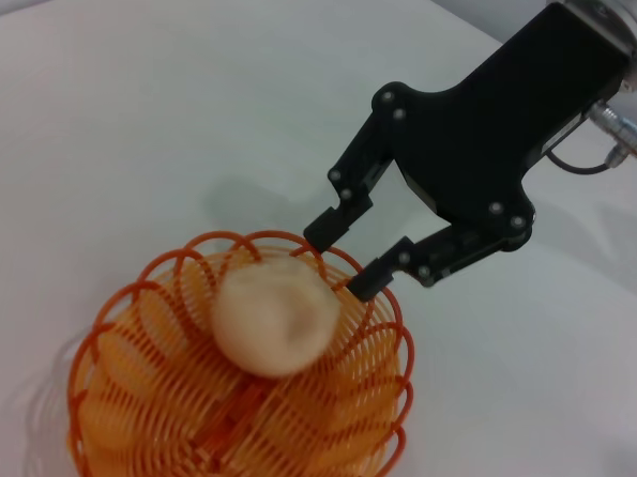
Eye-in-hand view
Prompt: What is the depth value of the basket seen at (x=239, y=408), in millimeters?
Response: ~292mm

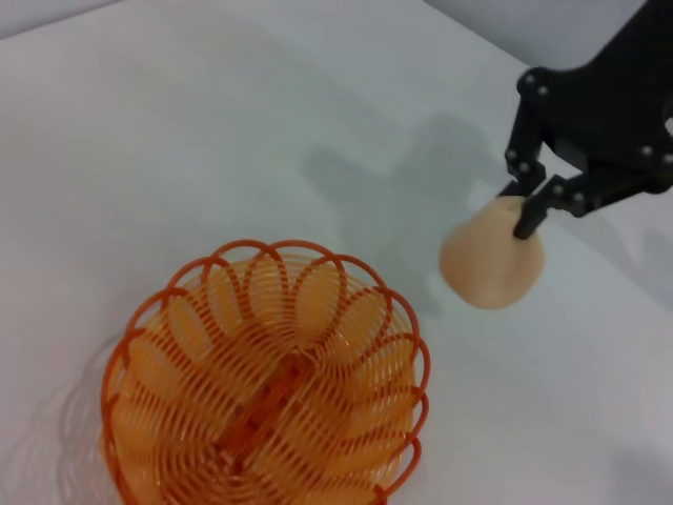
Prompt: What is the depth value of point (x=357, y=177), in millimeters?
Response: ~504mm

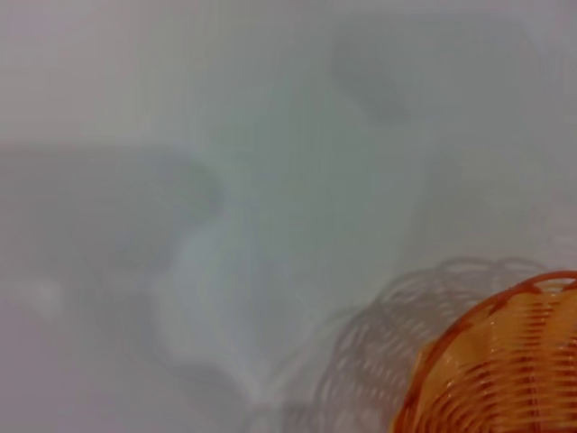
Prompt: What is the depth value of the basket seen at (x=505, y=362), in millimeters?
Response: ~221mm

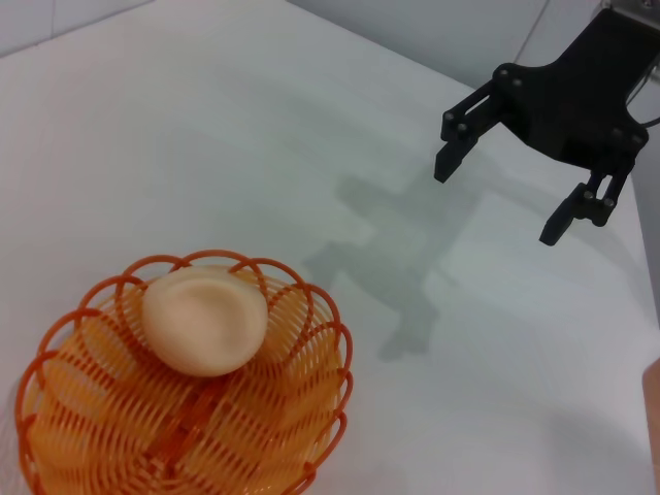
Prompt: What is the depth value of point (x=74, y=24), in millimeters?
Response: ~595mm

